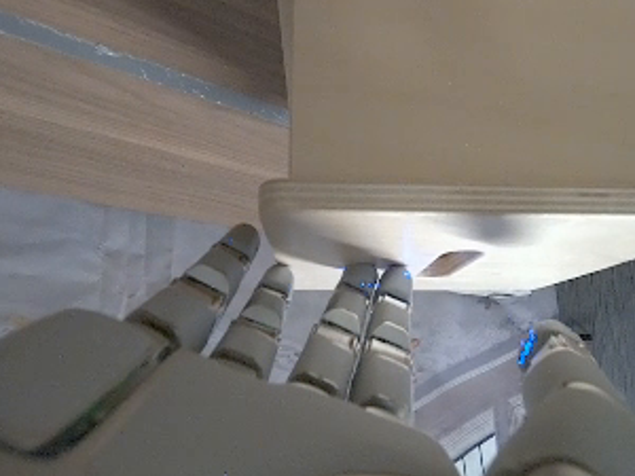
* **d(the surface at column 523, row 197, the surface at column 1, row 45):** 32.5 centimetres
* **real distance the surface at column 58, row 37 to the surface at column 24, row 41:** 2.3 centimetres
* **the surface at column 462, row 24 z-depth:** 12.5 centimetres
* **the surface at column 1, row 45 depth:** 30.5 centimetres
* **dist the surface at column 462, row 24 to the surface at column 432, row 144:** 3.2 centimetres
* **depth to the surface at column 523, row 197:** 11.4 centimetres
